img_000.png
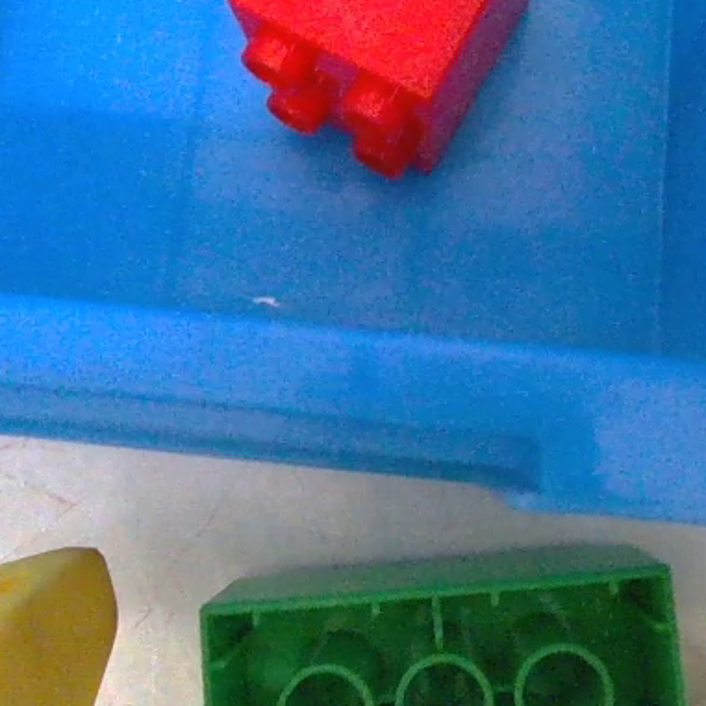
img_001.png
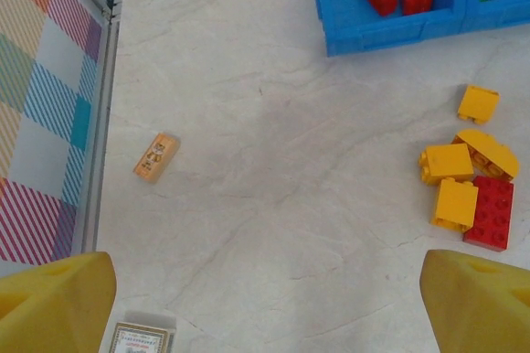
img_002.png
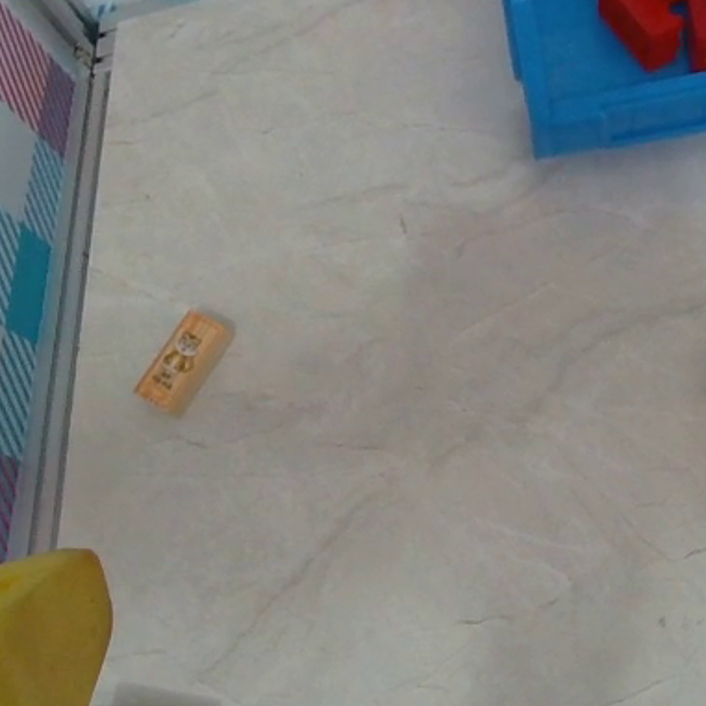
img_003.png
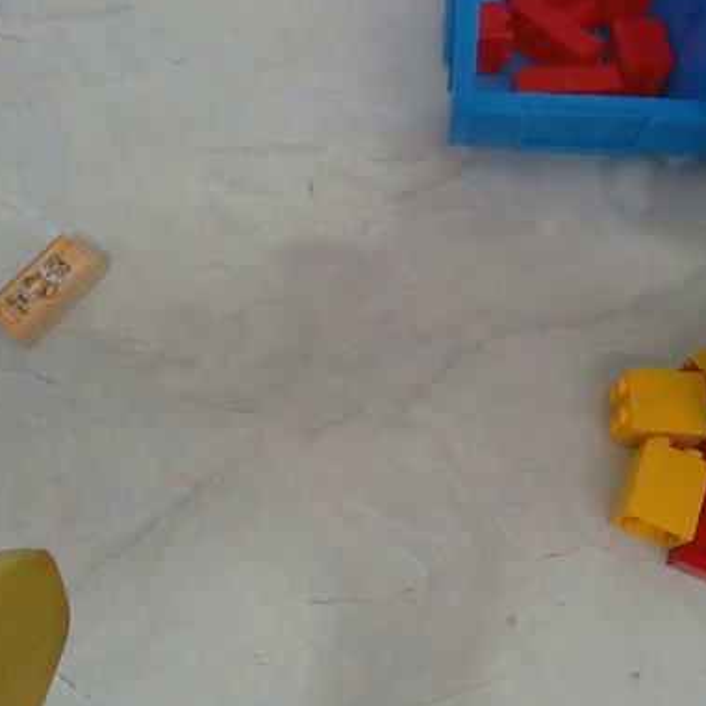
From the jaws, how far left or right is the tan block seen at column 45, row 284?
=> 20 cm left
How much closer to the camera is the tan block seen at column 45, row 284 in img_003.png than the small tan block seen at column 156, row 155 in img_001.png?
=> 6 cm
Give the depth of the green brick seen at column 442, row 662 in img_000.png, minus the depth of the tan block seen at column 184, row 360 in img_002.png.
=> -33 cm
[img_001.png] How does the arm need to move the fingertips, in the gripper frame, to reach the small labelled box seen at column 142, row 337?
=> 12 cm left, 26 cm down and 16 cm forward
